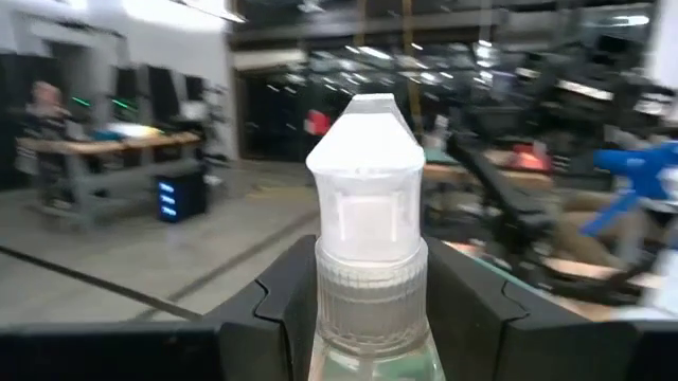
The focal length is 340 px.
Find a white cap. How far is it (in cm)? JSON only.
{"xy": [366, 160], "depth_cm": 7.8}
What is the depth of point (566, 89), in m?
0.448
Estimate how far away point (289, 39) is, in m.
5.046
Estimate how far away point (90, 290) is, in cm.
220.8
